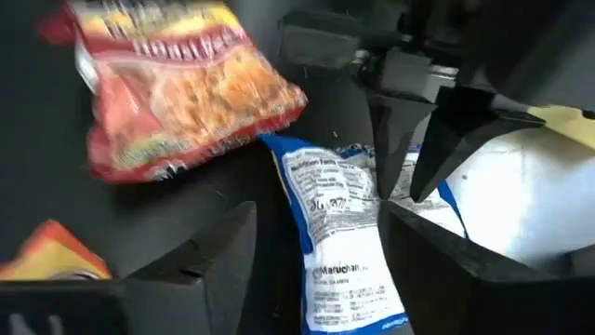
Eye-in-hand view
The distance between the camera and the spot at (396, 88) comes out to 13.9 centimeters.
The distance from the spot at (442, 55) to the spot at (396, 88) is 2.4 centimeters.
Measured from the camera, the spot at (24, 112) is 15.5 centimeters away.
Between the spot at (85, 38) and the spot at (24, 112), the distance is 5.9 centimeters.
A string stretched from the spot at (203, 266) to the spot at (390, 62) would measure 11.3 centimeters.
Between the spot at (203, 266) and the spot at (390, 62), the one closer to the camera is the spot at (203, 266).
